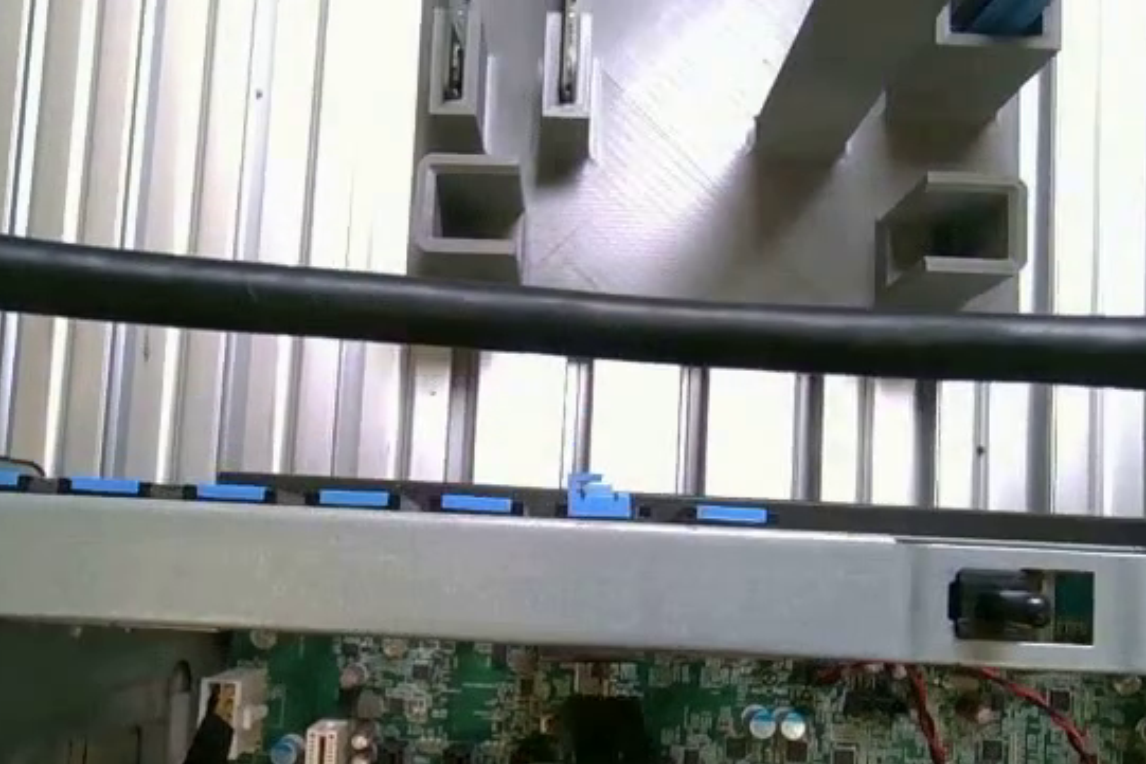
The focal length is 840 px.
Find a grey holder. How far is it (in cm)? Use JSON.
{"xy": [954, 238], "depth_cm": 26.7}
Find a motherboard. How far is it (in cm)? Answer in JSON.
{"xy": [407, 710], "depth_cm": 26.2}
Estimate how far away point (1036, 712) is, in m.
0.258
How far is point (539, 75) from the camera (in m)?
0.284
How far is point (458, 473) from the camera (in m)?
0.284
